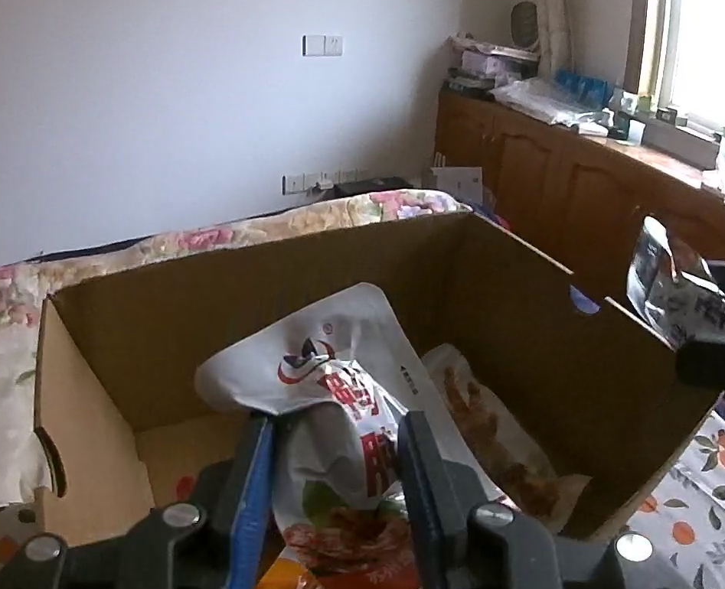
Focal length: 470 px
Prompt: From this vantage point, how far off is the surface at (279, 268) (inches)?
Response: ~11.6 inches

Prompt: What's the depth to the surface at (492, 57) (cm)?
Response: ~179.2 centimetres

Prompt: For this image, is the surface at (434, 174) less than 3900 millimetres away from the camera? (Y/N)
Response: Y

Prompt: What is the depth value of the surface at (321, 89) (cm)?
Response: ~184.1 centimetres

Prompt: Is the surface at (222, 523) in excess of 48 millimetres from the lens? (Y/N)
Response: Y

